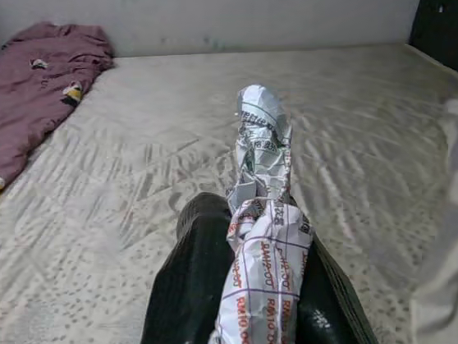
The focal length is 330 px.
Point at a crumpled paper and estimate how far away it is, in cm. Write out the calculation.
Pixel: (261, 264)
Edges: (228, 231), (311, 241)
Size in pixels = √((311 - 228)² + (241 - 231)²) = 84 px
True size ≈ 1.6 cm
Depth = focal length × true size / size in pixels = 330 × 1.6 / 84 = 6.3 cm
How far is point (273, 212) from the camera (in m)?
0.063
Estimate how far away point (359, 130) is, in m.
0.836
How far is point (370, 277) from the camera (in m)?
0.496
